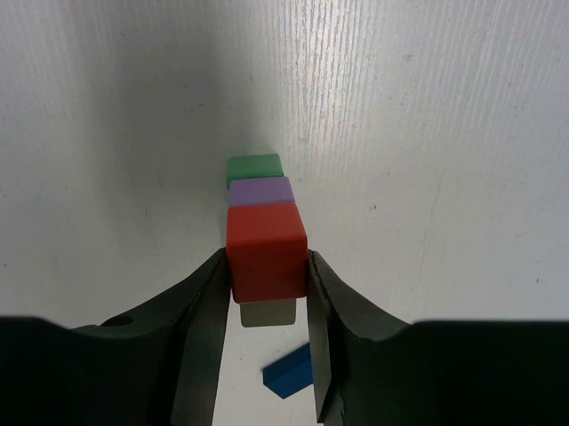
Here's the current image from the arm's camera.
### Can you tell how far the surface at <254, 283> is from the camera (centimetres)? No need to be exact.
13 cm

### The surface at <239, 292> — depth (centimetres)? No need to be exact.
14 cm

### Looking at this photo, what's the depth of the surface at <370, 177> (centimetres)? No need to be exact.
22 cm

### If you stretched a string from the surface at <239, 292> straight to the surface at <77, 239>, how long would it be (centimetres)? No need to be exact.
14 cm

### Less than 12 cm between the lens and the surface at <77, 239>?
No

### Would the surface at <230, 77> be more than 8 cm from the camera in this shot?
Yes

